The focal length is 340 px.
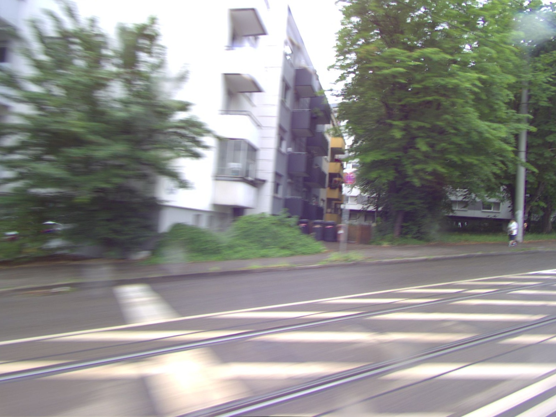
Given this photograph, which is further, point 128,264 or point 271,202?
point 271,202

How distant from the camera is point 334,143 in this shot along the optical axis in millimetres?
38549

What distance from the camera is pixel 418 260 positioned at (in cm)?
1225

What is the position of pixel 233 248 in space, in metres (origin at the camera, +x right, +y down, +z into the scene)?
(-1.53, 1.31, 11.66)

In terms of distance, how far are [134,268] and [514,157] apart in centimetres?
2339

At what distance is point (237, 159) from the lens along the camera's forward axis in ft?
57.5

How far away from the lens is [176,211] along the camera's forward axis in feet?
40.4

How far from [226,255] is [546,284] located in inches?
339

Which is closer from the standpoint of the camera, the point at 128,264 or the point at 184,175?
the point at 128,264

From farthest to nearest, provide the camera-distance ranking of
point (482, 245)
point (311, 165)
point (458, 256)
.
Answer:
point (311, 165), point (482, 245), point (458, 256)

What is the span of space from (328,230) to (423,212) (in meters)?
5.79

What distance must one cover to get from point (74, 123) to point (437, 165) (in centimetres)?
1294

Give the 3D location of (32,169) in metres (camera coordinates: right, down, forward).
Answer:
(-6.08, -0.93, 8.43)

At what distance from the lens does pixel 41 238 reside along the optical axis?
933 centimetres

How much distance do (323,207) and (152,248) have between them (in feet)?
94.3

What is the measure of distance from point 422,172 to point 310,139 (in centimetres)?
1322

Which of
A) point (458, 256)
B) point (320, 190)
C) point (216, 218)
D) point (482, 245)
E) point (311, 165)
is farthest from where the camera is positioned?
point (320, 190)

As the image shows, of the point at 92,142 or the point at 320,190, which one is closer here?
the point at 92,142

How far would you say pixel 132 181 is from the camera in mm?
11095

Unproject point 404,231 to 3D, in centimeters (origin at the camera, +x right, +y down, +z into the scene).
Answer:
(696, 122, 1887)

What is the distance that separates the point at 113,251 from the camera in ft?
33.2

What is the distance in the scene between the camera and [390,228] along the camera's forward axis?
1914 centimetres

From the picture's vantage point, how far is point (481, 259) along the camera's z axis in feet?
42.0
